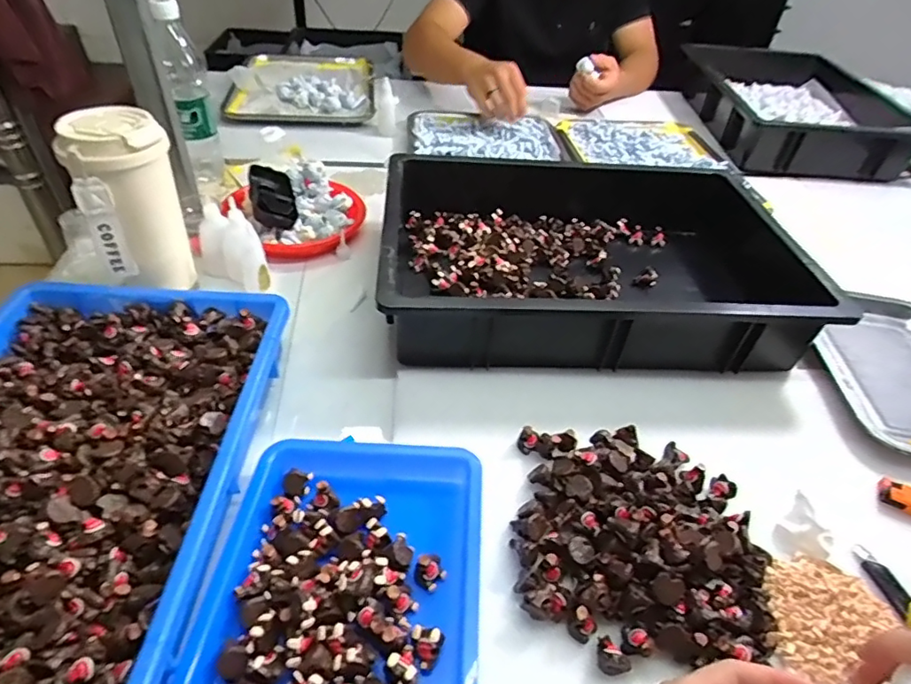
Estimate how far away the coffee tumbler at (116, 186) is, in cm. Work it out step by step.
Opposite edges: (102, 106), (139, 284)
Physical span: about 17.8 cm
Span in the image = sqrt((139 - 102)^2 + (284 - 106)^2) = 182 px
Focal length: about 550 px
Distance = focal length * physical span / span in the image = 550 * 17.8 / 182 = 53.8 cm
